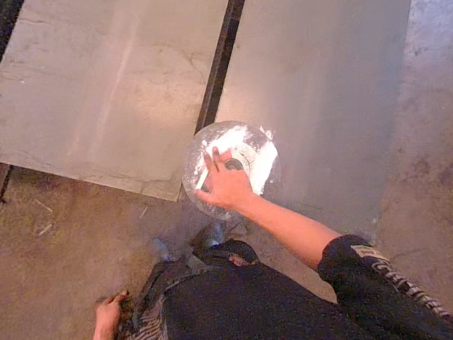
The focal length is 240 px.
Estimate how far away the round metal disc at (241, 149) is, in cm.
61.8
